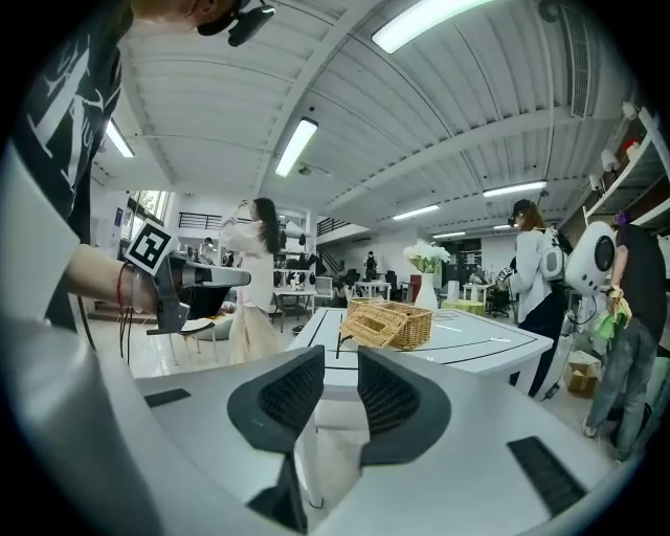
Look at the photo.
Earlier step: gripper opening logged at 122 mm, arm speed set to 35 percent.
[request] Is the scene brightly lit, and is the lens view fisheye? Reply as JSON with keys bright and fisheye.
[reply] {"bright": true, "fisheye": true}
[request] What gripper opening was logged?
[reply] The logged gripper opening was 122 mm.
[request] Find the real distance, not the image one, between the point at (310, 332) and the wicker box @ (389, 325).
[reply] 0.27 m.
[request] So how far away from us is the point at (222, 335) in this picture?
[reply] 1.92 m.
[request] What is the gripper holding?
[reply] The gripper isn't holding anything; its jaws are open and empty.
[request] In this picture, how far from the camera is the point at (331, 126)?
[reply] 1.71 m.
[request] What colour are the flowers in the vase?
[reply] White.
